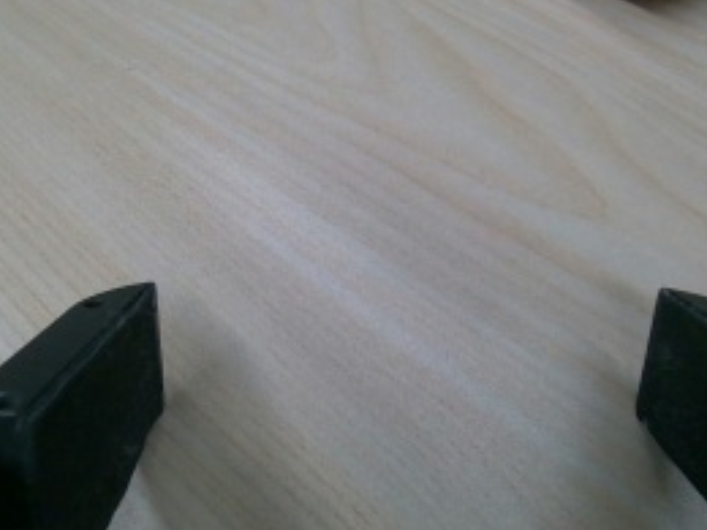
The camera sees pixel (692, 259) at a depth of 11.7 cm.
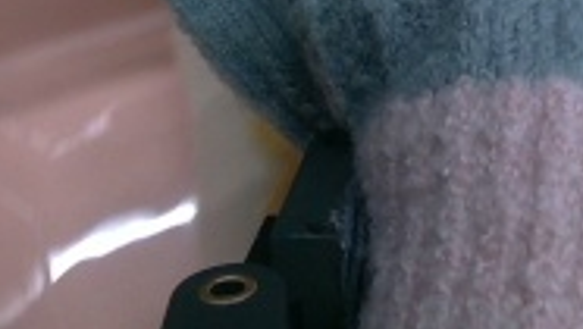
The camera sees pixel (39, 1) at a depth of 22.4 cm.
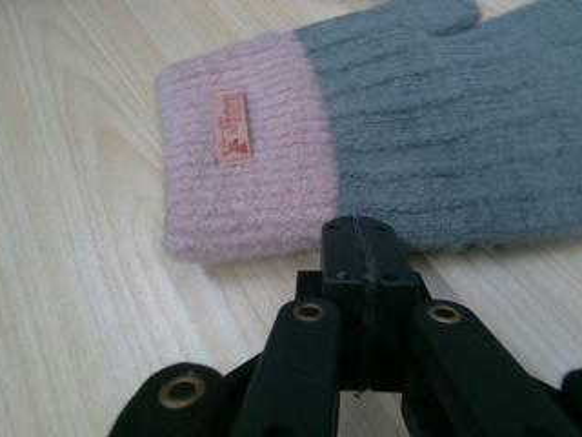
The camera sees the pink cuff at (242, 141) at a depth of 13.0 cm.
